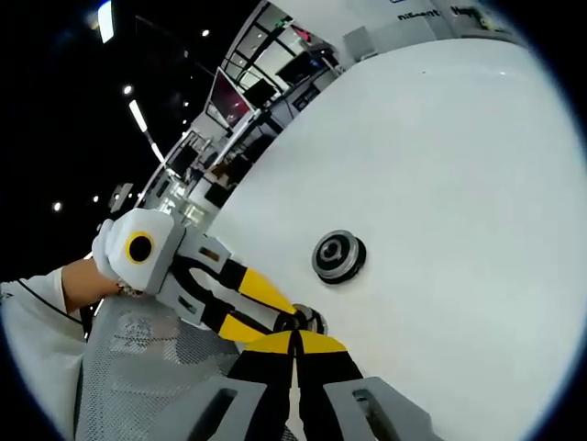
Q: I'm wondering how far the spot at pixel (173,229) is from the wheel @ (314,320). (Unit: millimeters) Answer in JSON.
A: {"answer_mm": 141}
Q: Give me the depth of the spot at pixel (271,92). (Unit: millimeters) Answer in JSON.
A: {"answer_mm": 2159}
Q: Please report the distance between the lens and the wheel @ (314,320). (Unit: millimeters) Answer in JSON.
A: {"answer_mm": 130}
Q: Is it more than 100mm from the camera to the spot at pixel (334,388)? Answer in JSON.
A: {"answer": false}
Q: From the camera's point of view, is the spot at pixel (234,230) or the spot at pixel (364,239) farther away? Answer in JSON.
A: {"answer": "spot at pixel (234,230)"}
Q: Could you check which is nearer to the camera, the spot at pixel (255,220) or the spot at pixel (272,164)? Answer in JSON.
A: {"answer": "spot at pixel (255,220)"}
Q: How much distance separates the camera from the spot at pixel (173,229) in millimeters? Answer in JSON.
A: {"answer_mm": 151}
